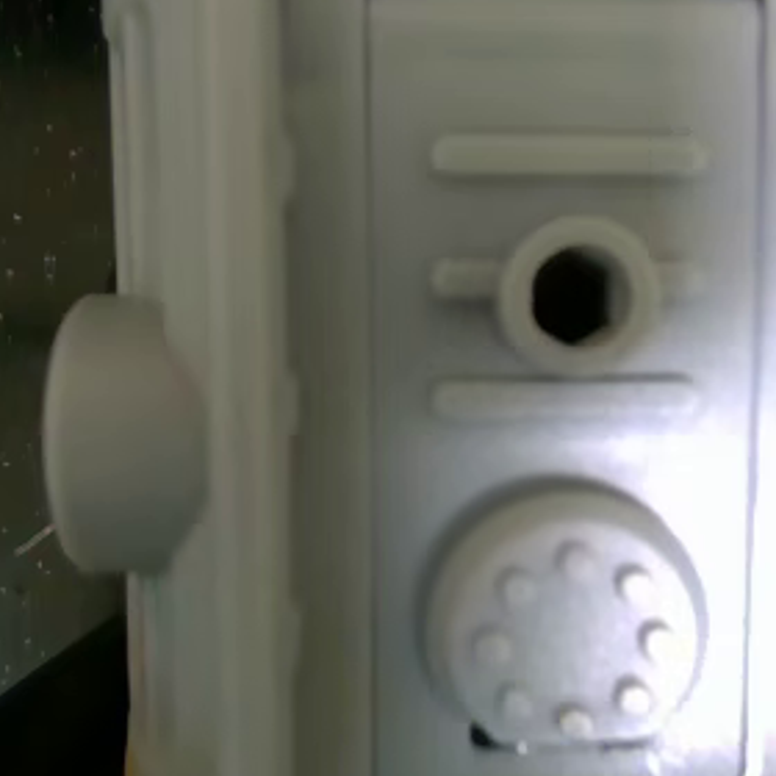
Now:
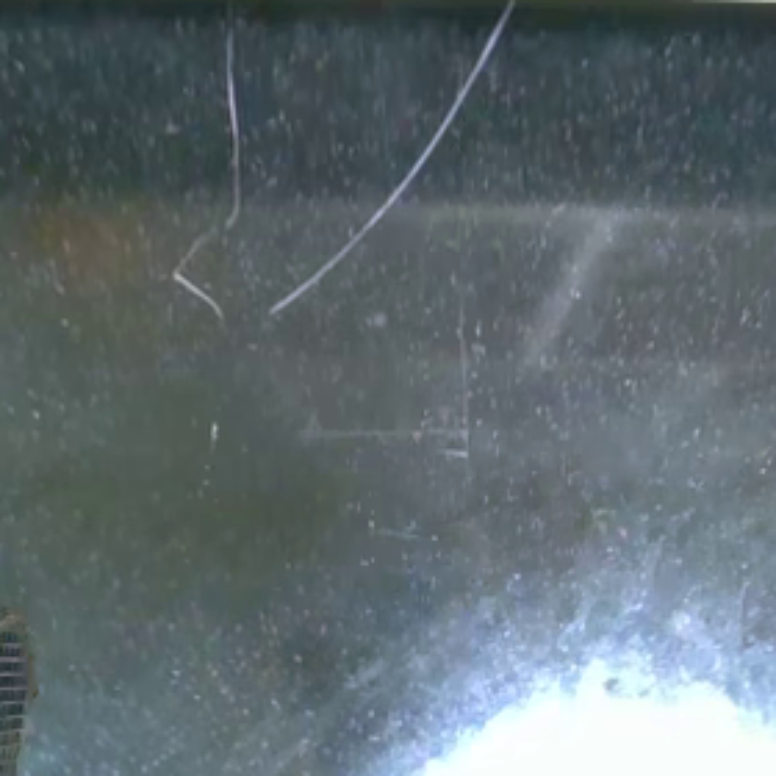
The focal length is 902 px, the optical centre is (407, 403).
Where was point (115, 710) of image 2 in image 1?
out of view
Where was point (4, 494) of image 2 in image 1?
out of view
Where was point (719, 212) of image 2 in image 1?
out of view
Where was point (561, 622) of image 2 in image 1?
out of view
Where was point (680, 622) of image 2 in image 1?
out of view
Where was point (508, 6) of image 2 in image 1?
out of view
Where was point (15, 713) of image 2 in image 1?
on the gripper
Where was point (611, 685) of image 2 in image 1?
out of view
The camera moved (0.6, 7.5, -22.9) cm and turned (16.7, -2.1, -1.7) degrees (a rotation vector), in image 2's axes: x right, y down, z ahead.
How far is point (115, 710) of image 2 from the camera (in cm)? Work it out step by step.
In image 1: out of view, so can't triangulate
Depth ≈ 29.2 cm
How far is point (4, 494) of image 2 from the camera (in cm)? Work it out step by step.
In image 1: out of view, so can't triangulate
Depth ≈ 30.9 cm
